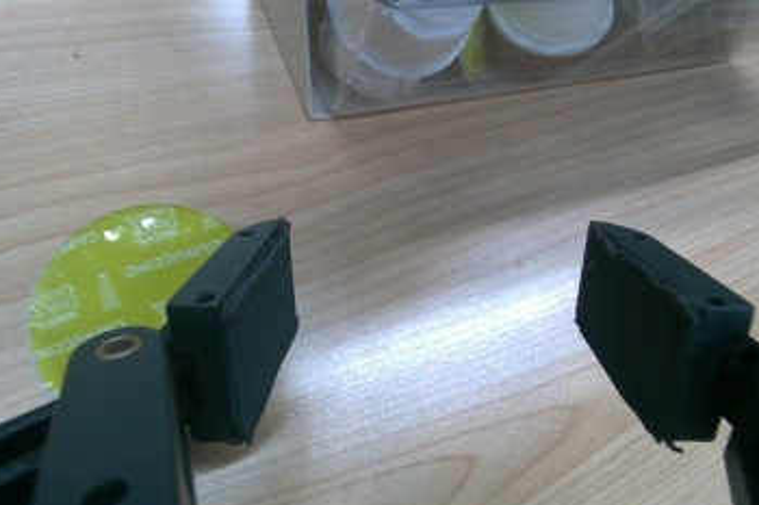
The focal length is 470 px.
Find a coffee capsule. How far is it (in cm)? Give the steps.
Location: (111, 285)
Edge pixels: (38, 360), (189, 209)
Apparent size = sqrt((189 - 38)**2 + (360 - 209)**2) = 214 px
Physical size ~ 4.6 cm
Distance = focal length * physical size / apparent size = 470 * 4.6 / 214 = 10.1 cm
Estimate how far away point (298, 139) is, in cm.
19.2
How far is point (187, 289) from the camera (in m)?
0.08
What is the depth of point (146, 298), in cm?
11.1
